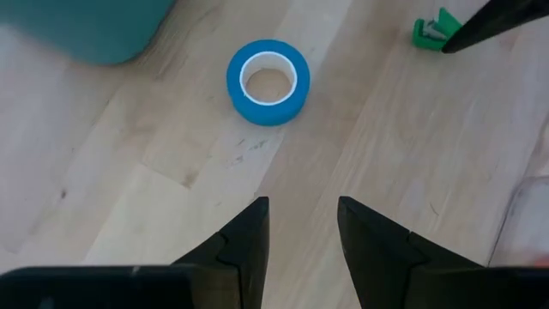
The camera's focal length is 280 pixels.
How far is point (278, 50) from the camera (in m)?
0.208
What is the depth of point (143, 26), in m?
0.199
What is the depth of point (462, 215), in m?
0.218
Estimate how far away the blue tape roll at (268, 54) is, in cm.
20.8
